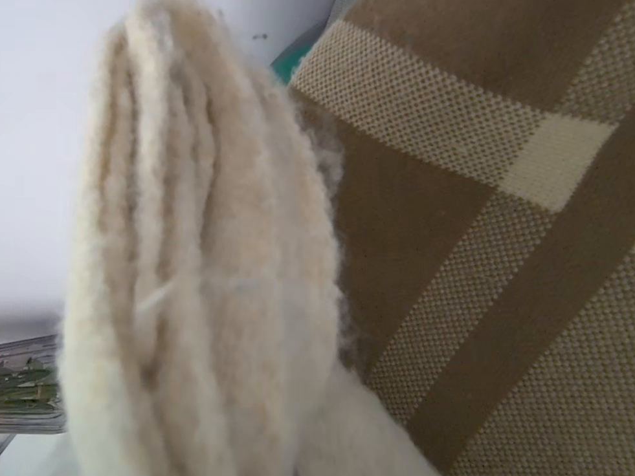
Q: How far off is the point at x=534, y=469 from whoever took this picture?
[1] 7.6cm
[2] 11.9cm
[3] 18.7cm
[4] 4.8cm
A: 3
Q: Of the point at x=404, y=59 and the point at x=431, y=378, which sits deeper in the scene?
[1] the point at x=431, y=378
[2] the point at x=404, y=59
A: 1
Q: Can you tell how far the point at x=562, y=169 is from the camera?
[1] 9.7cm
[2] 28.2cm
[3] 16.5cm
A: 3
